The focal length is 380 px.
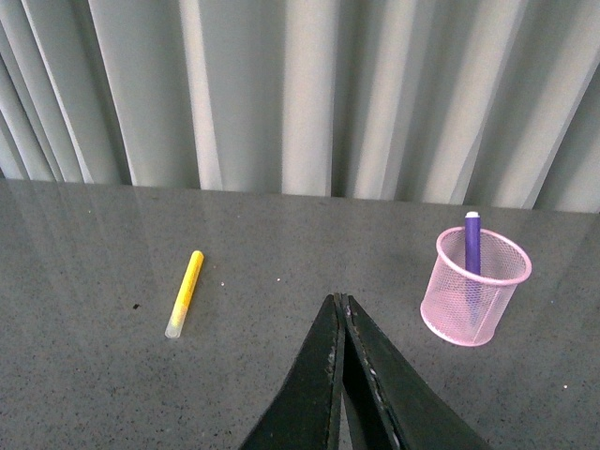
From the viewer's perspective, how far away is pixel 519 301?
17.97 inches

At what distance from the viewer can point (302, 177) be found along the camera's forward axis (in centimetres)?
64.1

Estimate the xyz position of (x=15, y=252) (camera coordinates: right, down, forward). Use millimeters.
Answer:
(-383, 29, 499)

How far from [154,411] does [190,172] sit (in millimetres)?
461

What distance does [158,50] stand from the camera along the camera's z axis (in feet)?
1.81

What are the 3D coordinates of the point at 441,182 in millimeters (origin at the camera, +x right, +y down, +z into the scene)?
(245, -84, 648)

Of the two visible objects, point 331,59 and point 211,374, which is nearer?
point 211,374

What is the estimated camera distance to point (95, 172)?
64.7 cm

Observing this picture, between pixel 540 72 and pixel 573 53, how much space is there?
0.04 meters

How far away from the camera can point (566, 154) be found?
630mm

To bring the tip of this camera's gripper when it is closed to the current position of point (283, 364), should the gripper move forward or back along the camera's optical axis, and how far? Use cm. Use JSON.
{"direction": "forward", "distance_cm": 26.3}

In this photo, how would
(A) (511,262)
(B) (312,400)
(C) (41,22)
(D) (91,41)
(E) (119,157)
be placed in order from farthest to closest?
(E) (119,157), (D) (91,41), (C) (41,22), (A) (511,262), (B) (312,400)

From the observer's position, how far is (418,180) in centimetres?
67.6

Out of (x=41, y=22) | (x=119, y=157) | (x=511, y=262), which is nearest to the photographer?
(x=511, y=262)

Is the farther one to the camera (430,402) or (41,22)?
(41,22)

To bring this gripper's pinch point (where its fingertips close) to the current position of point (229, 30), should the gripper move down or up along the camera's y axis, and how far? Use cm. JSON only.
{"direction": "up", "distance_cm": 29.9}

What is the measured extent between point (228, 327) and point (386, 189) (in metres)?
0.39

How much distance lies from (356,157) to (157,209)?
34.0 cm

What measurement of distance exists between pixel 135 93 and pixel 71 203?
0.21 m

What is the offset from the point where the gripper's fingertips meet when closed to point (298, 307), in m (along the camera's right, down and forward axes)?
(-0.010, 0.066, 0.329)

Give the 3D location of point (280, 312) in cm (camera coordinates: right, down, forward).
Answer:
(-2.2, 9.2, 42.2)

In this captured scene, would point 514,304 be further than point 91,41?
No

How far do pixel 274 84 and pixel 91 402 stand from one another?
1.575 ft

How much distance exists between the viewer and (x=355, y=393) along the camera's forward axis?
0.08 m

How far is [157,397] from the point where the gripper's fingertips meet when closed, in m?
0.29

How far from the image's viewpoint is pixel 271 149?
64.7 cm

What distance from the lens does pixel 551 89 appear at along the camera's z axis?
551 millimetres
